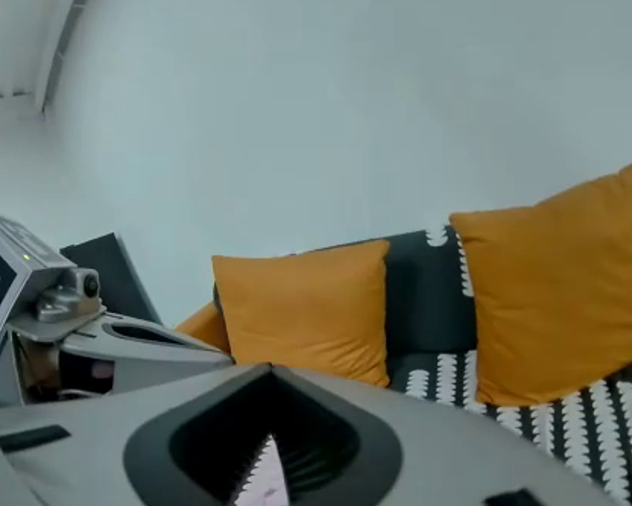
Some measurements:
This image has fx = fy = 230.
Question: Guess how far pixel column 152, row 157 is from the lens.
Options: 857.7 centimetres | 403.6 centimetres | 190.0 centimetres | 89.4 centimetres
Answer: 89.4 centimetres

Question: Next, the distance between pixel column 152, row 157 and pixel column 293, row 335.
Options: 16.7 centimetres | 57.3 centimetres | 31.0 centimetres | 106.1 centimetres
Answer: 106.1 centimetres

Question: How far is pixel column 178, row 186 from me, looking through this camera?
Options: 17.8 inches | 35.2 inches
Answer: 35.2 inches

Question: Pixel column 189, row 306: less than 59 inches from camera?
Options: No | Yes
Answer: Yes

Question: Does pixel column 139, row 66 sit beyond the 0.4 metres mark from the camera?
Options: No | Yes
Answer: Yes

